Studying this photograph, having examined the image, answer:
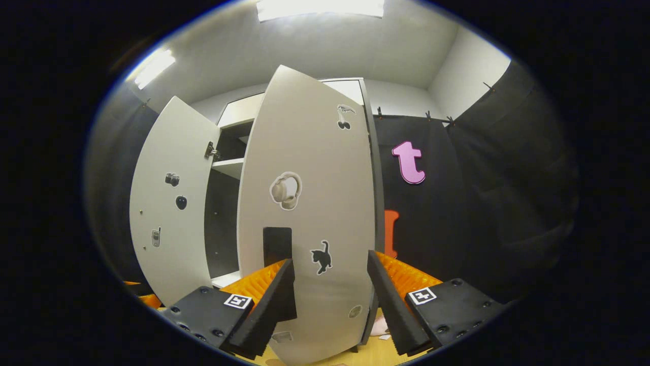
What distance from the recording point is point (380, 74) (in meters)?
1.591

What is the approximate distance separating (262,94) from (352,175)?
0.504m

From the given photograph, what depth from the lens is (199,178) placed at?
386 mm

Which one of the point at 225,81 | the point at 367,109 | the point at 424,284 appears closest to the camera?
the point at 424,284

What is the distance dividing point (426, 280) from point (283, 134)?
0.825 ft

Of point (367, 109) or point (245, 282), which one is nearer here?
point (245, 282)

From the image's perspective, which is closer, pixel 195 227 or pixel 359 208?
pixel 359 208

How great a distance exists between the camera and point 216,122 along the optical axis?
0.462 meters

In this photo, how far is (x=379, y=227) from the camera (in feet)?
0.994

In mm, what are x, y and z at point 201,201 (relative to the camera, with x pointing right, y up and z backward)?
(-385, -51, -393)

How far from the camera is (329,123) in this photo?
0.288m

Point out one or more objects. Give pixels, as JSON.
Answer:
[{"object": "dark handle", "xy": [277, 245]}]

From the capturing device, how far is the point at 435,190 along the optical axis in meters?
0.756

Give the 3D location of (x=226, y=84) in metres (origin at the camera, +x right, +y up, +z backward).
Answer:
(-1.423, 1.677, -1.543)

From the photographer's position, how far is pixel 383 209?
314mm

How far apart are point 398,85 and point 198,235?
8.232 feet

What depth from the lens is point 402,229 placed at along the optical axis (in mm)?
735

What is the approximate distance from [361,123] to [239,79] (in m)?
2.296
